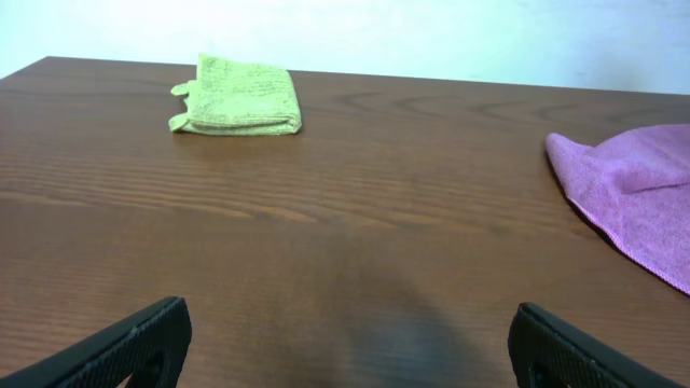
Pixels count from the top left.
### In gripper-forward terms, how far away is the mauve cloth at (623, 177) from the tips, in centimeters? Leave out the unit.
28.8

### Estimate the left/right move needed to align the gripper with the green cloth at (240, 98). Answer in centimeters.
left: 13.3

### After going 50 cm forward, am I still short of the green cloth at (240, 98)? True or false?
False.

### Where does the mauve cloth at (623, 177) sit, left or right, with respect to the gripper?
right

